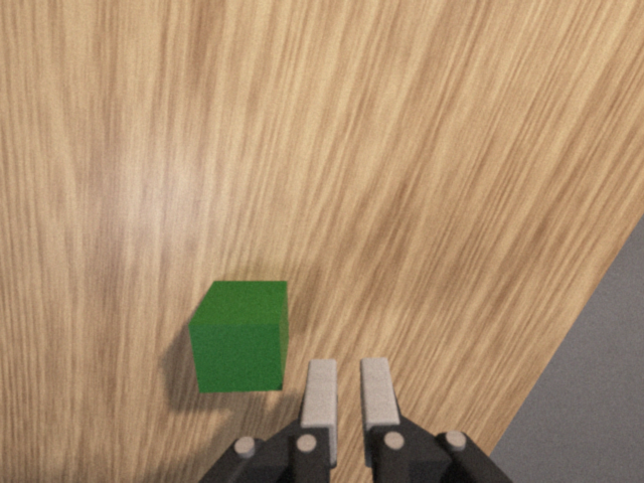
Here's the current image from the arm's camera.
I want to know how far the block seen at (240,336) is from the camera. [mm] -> 121 millimeters
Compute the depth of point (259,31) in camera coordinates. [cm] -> 11.3 centimeters
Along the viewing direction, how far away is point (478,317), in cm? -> 15.5 centimeters
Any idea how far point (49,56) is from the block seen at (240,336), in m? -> 0.108 meters
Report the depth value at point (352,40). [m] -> 0.113 meters
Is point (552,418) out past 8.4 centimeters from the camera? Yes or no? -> yes
